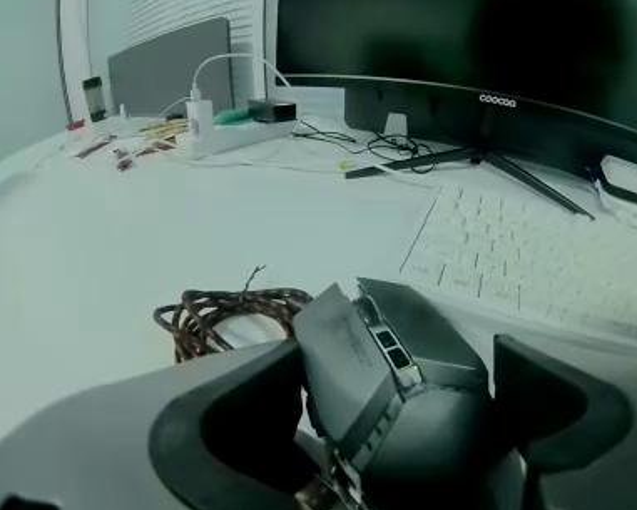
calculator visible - no
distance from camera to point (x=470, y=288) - 12cm
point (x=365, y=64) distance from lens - 26cm
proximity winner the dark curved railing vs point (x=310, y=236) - no dark curved railing in this image
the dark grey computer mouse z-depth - 7cm
